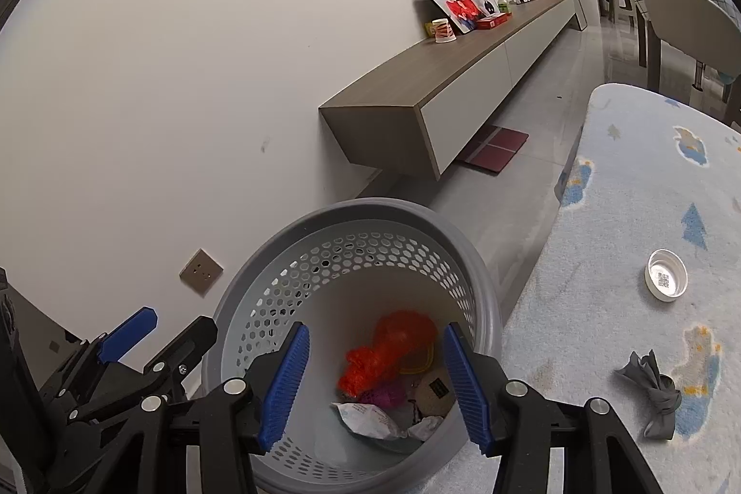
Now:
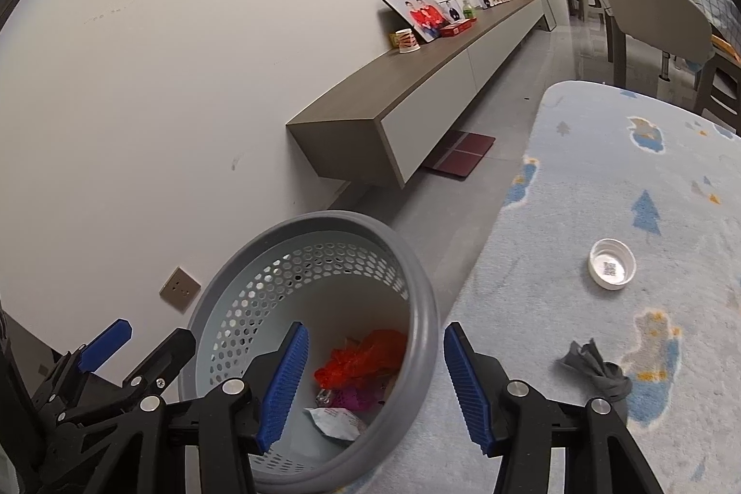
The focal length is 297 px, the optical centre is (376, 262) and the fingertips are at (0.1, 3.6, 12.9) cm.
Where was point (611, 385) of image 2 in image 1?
[665, 398]
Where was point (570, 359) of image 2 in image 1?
[630, 370]
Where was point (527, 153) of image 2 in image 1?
[581, 153]
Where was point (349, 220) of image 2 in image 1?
[401, 209]
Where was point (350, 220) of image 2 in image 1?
[402, 210]
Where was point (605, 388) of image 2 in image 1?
[658, 401]
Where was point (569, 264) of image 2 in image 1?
[627, 273]
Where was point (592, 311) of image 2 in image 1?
[648, 322]
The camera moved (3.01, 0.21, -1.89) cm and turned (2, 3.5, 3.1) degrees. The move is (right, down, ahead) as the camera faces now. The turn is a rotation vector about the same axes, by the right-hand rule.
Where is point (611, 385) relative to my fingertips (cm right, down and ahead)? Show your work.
Same point in image 1: (665, 398)
Lens distortion: too large to triangulate
Depth by eye ≈ 12.0 cm
Right of the camera ≈ 13.7 cm
Down from the camera ≈ 7.1 cm
From the fingertips = (right, down, depth) - fingertips = (13.7, 7.1, 12.0) - (0.1, 3.6, 12.9) = (13.6, 3.5, -0.9) cm
Would closing now pinch that exact spot? no
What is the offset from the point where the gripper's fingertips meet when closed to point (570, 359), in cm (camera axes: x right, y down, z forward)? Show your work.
Same point in image 1: (630, 370)
Lens distortion: too large to triangulate
Depth by eye ≈ 14.6 cm
Right of the camera ≈ 11.9 cm
Down from the camera ≈ 5.9 cm
From the fingertips = (right, down, depth) - fingertips = (11.9, 5.9, 14.6) - (0.1, 3.6, 12.9) = (11.8, 2.3, 1.7) cm
Would closing now pinch that exact spot? no
